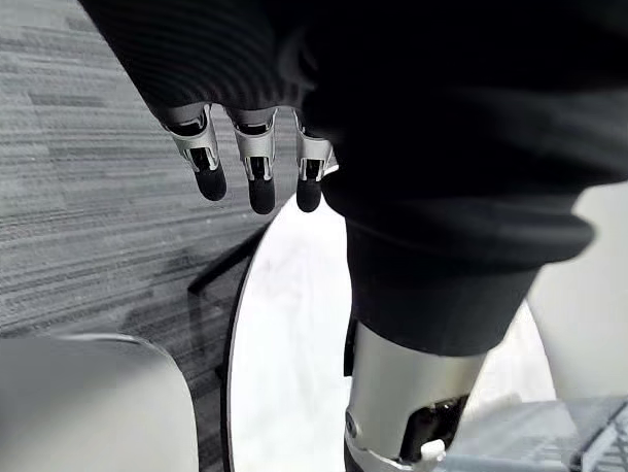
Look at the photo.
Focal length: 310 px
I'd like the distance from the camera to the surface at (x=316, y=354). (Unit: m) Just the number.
0.301
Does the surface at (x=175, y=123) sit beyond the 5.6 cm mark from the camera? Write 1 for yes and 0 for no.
1
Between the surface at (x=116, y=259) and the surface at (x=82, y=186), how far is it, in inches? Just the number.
6.3
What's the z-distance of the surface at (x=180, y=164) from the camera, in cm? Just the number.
73.7
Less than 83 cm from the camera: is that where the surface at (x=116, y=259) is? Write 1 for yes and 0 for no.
1
